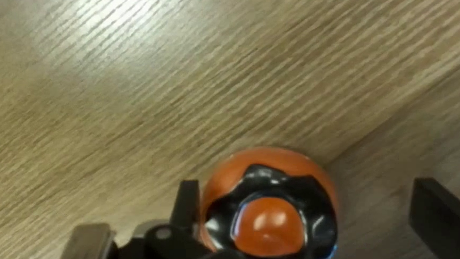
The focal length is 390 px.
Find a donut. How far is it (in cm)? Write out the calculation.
Location: (269, 226)
Opposite edges: (209, 179), (336, 239)
Apparent size = sqrt((336 - 209)^2 + (239 - 179)^2) = 140 px
Actual size: about 5.5 cm
Distance from the camera = focal length * actual size / apparent size = 390 * 5.5 / 140 = 15.3 cm
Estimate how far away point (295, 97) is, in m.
0.18
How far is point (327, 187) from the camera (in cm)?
15.6
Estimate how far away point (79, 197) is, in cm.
20.8
